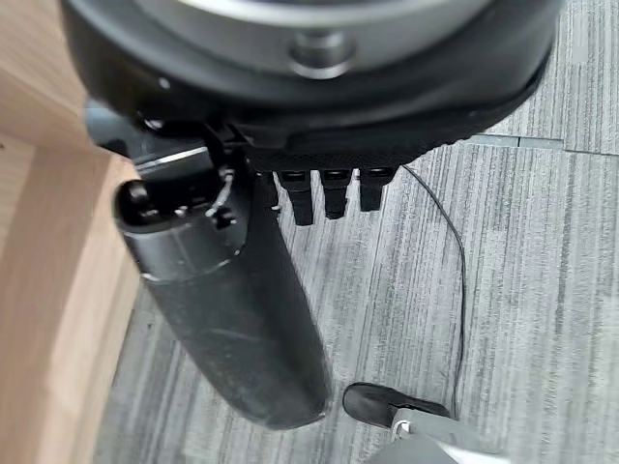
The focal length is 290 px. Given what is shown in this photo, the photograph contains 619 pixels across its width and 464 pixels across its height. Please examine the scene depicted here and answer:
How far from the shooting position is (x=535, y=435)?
0.481m

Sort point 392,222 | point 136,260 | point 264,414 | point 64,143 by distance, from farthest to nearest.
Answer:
point 392,222
point 64,143
point 264,414
point 136,260

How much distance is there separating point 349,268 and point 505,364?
31.3 cm

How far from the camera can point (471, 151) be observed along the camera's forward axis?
583 mm

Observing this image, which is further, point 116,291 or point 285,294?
point 116,291

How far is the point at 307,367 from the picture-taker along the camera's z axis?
75 mm

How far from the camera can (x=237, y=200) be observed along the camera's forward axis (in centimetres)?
5.6

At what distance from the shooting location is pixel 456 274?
1.788 feet

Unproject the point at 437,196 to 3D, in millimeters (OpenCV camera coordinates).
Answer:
(254, -90, 576)

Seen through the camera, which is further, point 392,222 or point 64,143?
point 392,222

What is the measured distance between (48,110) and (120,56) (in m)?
0.407

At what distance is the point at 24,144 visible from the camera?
441 millimetres

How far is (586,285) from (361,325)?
0.396 meters

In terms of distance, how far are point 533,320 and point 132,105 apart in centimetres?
64.6

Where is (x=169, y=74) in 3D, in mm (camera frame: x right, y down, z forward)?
(-19, -22, 39)

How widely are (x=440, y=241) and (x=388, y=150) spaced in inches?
21.67

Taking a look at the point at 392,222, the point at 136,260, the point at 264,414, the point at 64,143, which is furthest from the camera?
the point at 392,222

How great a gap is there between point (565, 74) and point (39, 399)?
1118mm

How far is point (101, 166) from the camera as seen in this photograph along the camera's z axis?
494mm

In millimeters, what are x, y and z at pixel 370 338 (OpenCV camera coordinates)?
(116, 180, 544)

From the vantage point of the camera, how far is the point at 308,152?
61 mm

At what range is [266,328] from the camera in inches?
2.56

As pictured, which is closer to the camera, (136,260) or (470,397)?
(136,260)
